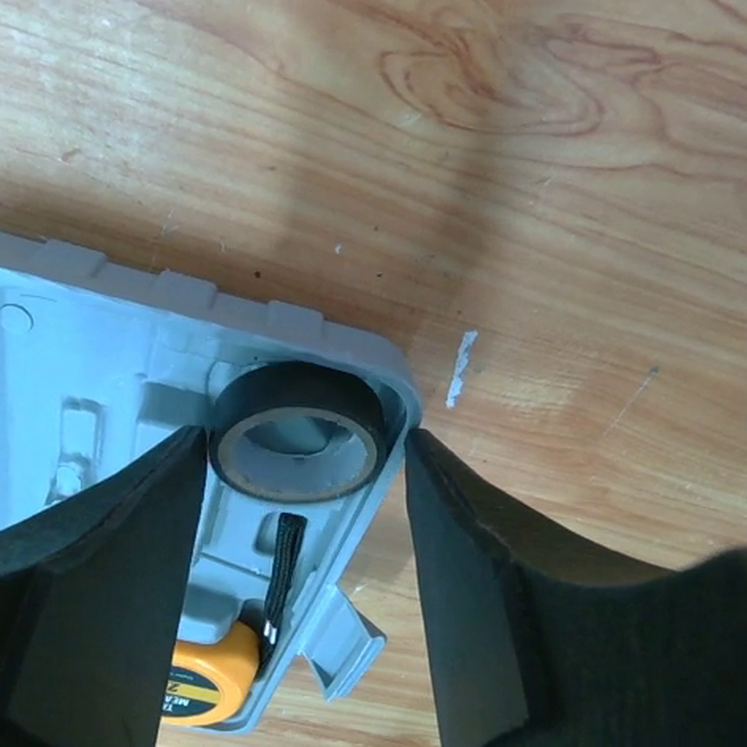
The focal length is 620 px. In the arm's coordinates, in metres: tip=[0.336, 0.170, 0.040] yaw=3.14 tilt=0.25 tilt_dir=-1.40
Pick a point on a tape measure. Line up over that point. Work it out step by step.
Tape measure: pixel (211, 674)
Where the gripper would land: (307, 420)
Offset right in the picture: about -0.037 m
Offset up in the picture: about -0.114 m
Picture right, in the arm's axes = (cos(yaw), sin(yaw)) = (cos(3.14), sin(3.14)) = (-1.000, 0.002)
Picture up, in the arm's axes = (-sin(yaw), cos(yaw)) = (-0.002, -1.000)
Move = offset right * picture right + offset up * picture up = -0.037 * (-1.000, 0.002) + (-0.114) * (-0.002, -1.000) = (0.037, 0.114) m
New position = tip + move = (0.336, 0.170) + (0.037, 0.114) = (0.373, 0.284) m
Length of the move = sqrt(0.037^2 + 0.114^2) = 0.120 m
Already lined up (within 0.02 m)? 0.120 >= 0.02, so no
